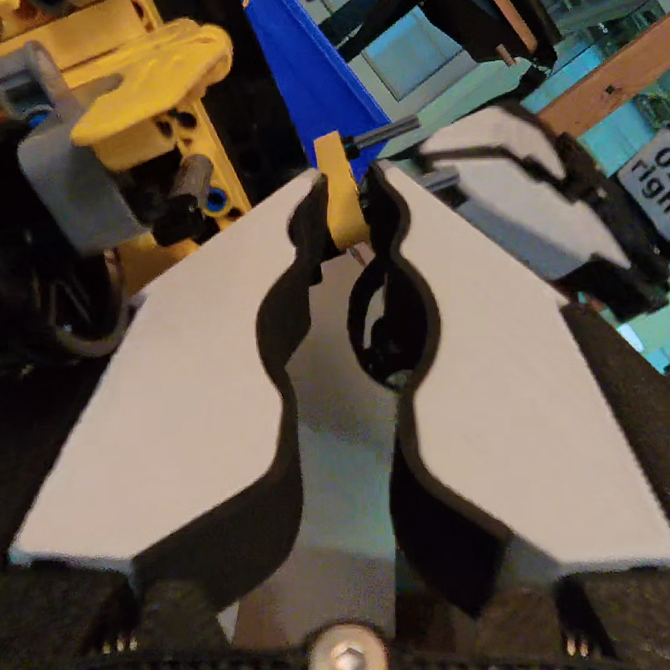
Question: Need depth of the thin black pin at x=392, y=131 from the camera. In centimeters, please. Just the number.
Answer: 17.4

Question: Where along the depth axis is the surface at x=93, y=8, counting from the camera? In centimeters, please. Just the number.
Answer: 11.4

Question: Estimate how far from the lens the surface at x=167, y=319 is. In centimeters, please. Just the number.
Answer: 9.4

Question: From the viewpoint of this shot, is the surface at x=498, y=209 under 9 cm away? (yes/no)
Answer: no

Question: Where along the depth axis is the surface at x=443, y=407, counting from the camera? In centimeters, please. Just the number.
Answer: 8.1

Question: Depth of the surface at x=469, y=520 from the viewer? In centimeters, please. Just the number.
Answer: 7.0

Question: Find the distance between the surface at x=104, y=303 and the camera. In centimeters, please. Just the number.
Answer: 9.2

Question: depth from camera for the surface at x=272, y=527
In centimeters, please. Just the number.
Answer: 7.5

